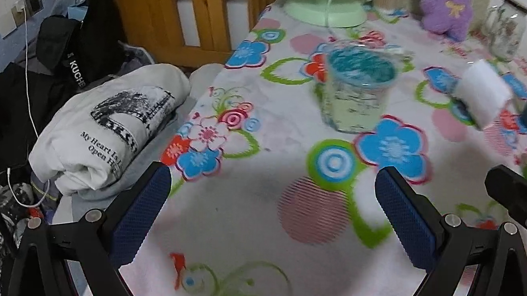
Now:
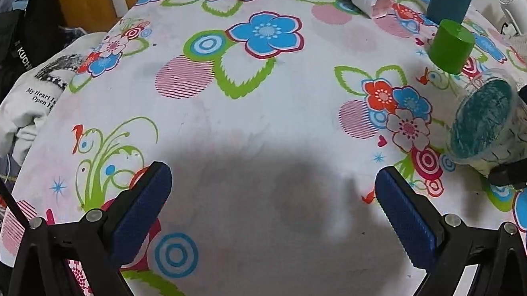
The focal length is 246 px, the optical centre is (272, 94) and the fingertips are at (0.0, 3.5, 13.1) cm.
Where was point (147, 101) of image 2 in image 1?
[272, 241]
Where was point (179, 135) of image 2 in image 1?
[319, 294]
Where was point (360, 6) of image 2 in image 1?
[475, 117]
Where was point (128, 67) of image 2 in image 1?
[236, 179]
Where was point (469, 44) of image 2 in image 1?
out of view
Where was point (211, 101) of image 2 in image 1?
[349, 252]
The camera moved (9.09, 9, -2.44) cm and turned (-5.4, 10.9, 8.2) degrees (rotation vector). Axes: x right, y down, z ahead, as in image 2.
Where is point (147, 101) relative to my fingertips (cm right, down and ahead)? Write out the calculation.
Match in image 1: (272, 241)
Lens distortion: too large to triangulate
Estimated depth ~ 19.2 cm
Right of the camera ~ -10.7 cm
Down from the camera ~ 0.6 cm
From the fingertips = (right, down, depth) - fingertips = (-10.7, 0.6, 19.2) - (0.0, 3.5, 13.1) = (-10.7, -2.9, 6.1) cm
Between the fingers? no
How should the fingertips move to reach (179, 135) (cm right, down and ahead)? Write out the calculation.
Match in image 1: (319, 294)
Lens distortion: too large to triangulate
Estimated depth ~ 17.0 cm
Right of the camera ~ -6.8 cm
Down from the camera ~ 3.0 cm
From the fingertips = (right, down, depth) - fingertips = (-6.8, 3.0, 17.0) - (0.0, 3.5, 13.1) = (-6.8, -0.5, 3.9) cm
Between the fingers? no
